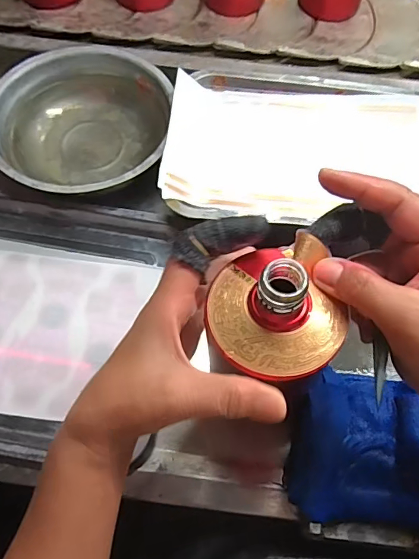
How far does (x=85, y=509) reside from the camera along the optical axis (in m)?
0.242

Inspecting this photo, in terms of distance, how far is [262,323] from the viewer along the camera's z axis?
0.234 m

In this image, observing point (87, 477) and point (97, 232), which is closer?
point (87, 477)

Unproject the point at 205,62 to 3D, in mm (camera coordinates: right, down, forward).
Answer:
(-3, -250, 540)

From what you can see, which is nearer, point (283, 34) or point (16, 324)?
point (16, 324)

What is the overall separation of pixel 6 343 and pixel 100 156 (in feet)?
0.769

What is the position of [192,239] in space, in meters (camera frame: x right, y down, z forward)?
(-0.009, -0.021, 0.248)

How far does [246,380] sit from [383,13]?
23.36 inches

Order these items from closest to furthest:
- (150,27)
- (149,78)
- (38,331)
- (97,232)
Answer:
(38,331) → (97,232) → (149,78) → (150,27)

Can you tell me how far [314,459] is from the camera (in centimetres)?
33.0

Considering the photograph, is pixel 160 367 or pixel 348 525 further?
pixel 348 525

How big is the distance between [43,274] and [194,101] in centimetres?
23.7

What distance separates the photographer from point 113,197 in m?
0.491

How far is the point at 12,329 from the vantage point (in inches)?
16.91

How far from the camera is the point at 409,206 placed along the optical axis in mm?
229

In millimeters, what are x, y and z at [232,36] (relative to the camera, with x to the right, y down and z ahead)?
(30, -300, 580)

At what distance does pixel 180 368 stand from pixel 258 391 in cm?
4.3

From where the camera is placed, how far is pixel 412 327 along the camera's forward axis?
8.52 inches

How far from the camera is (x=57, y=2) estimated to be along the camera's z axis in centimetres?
60.3

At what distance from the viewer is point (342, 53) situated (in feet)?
1.821

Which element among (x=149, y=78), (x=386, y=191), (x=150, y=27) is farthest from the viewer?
(x=150, y=27)

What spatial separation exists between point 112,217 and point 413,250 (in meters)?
0.321

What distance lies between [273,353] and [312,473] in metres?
0.155
